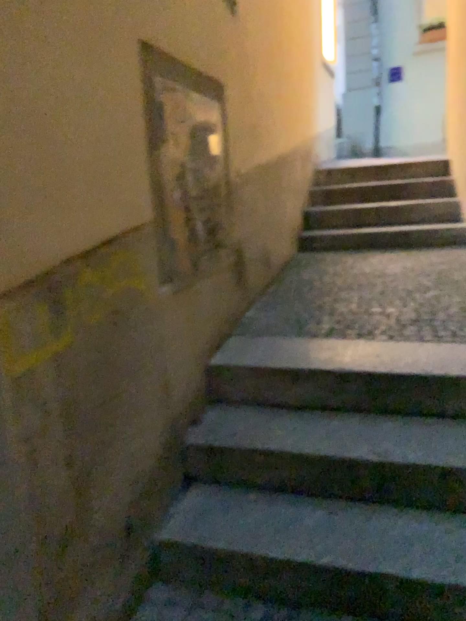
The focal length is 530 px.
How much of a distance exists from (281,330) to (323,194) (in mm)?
2713

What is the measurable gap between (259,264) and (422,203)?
1.85m

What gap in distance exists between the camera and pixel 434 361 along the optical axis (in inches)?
81.7

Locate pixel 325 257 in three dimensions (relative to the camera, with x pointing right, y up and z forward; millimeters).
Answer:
(732, 366, 4125)

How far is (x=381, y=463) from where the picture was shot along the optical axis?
1762 millimetres

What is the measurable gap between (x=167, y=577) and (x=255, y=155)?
260 cm

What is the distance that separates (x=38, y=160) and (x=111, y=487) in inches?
37.8

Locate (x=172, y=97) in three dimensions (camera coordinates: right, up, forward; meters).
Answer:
(-0.23, 0.80, 2.03)

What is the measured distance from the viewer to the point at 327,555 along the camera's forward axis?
159 centimetres

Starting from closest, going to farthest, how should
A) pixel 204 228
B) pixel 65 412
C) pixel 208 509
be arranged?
pixel 65 412, pixel 208 509, pixel 204 228

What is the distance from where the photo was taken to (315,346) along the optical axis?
7.64ft

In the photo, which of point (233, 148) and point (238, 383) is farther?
point (233, 148)

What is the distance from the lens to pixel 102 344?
1.52 metres

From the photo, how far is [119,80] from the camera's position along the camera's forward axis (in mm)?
1611

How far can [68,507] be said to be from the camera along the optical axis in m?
1.35

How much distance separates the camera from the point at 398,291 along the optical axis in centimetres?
305

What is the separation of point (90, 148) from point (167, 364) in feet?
2.91

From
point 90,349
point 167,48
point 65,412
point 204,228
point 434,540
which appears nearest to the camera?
point 65,412

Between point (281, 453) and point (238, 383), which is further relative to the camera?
point (238, 383)

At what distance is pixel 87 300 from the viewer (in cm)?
144

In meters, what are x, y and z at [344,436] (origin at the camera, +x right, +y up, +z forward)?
(0.41, -0.49, 1.93)

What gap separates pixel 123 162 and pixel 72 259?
0.45 metres

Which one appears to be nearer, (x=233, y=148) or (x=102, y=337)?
(x=102, y=337)
